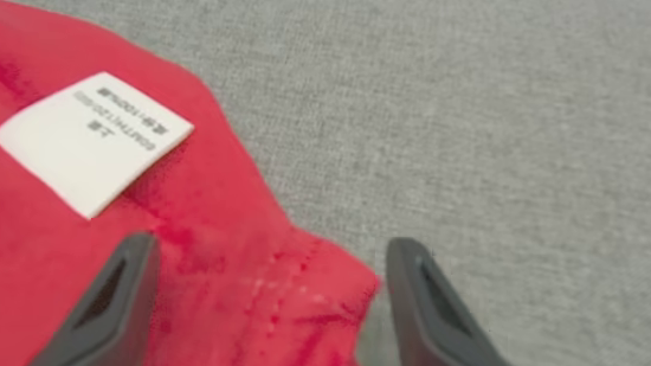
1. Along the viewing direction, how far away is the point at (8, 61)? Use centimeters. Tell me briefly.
Somewhere near 12.6 cm.
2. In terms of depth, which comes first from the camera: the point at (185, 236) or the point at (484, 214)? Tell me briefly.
The point at (185, 236) is in front.
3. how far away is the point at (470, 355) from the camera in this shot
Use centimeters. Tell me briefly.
It's roughly 7.8 cm from the lens.
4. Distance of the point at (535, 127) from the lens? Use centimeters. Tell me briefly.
Approximately 15.6 cm.
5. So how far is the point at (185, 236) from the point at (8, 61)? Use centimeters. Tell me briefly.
About 5.9 cm, straight-line.
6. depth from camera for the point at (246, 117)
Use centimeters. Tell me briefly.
14.8 cm.
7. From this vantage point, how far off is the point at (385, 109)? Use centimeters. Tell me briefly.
It's about 15.5 cm away.
